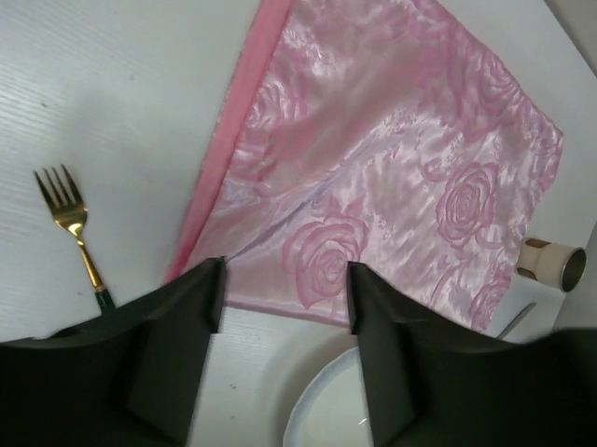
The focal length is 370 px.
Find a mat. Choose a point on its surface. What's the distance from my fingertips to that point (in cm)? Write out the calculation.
Where the fingertips would meet: pixel (283, 267), depth ≈ 14.9 cm
Mat: pixel (373, 178), depth ≈ 42.2 cm
Forward = object depth − fingertip depth = 42.2 − 14.9 = 27.3 cm
Right of the fingertips ≈ 9.2 cm
Down from the fingertips ≈ -7.3 cm
Distance = √(forward² + right² + down²) = √(27.3² + 9.2² + (-7.3)²) = 29.7 cm
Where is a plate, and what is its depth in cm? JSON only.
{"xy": [326, 410], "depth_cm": 47.8}
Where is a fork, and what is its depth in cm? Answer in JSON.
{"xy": [70, 228], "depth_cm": 28.7}
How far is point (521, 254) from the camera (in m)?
0.62
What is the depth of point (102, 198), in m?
0.29
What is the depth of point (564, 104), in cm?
59.9
